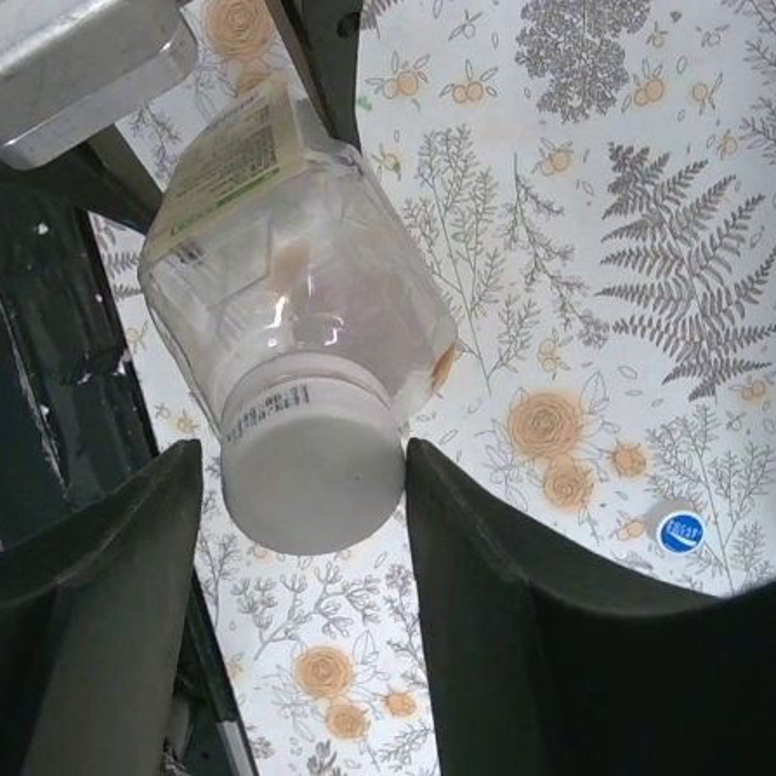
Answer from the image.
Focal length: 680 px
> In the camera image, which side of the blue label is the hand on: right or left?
Left
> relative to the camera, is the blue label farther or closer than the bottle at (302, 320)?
Farther
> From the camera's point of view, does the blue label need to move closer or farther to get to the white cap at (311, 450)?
Closer
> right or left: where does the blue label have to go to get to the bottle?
Left
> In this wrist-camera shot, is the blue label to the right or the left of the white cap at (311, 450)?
Right
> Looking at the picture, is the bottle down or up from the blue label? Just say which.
Up
